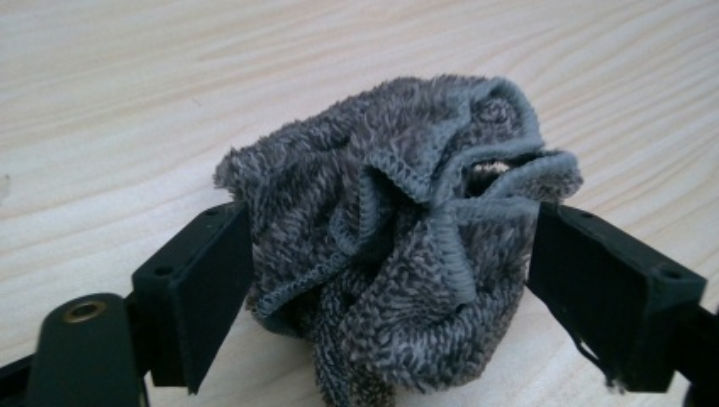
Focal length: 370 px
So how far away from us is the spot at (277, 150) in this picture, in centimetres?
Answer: about 12.0 centimetres
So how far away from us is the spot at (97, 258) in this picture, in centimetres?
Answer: about 14.1 centimetres
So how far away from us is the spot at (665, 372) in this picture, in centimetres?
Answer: about 6.5 centimetres
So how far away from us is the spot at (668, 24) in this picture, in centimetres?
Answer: about 23.9 centimetres
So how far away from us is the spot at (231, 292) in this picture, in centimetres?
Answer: about 8.3 centimetres
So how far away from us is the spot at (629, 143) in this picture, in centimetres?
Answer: about 19.3 centimetres
